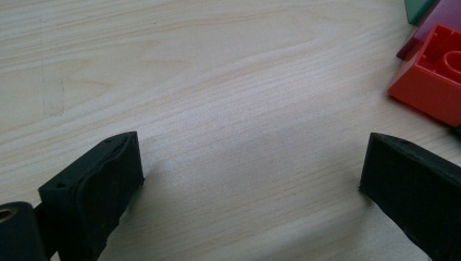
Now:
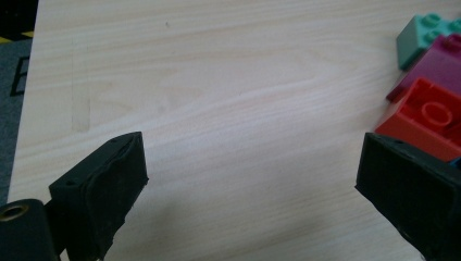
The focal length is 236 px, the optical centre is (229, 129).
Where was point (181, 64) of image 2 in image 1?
[164, 35]
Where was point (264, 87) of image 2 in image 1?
[259, 53]
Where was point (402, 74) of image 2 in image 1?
[413, 28]
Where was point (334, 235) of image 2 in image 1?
[350, 209]
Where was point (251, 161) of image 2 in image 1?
[250, 134]
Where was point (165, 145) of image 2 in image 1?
[151, 123]
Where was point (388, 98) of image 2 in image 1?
[399, 56]
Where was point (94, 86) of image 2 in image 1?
[67, 65]
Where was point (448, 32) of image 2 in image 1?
out of view
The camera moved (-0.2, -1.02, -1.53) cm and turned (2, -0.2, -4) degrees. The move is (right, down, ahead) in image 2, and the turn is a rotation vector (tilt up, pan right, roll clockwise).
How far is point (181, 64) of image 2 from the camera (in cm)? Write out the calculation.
Match in image 1: (164, 35)
Lens distortion: small
With the camera's turn undone = (164, 35) rotated by (-2, 0.2, 4) degrees = (172, 40)
Shift in y = 40 − 64 = -24 px
Pixels from centre = 40 − 129 = -89 px
Depth = (focal length × move down − pixels from centre × move ahead) / shift = (236 × (-1.02) − (-89) × (-1.53)) / (-24) = (-240.72 − 136.17) / (-24) = -376.89 / (-24) = 15.7 cm
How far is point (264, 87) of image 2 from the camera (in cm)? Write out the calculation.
Match in image 1: (259, 53)
Lens distortion: small
With the camera's turn undone = (259, 53) rotated by (-2, 0.2, 4) degrees = (264, 64)
Shift in y = 64 − 87 = -23 px
Pixels from centre = 64 − 129 = -65 px
Depth = (focal length × move down − pixels from centre × move ahead) / shift = (236 × (-1.02) − (-65) × (-1.53)) / (-23) = (-240.72 − 99.45) / (-23) = -340.17 / (-23) = 14.8 cm
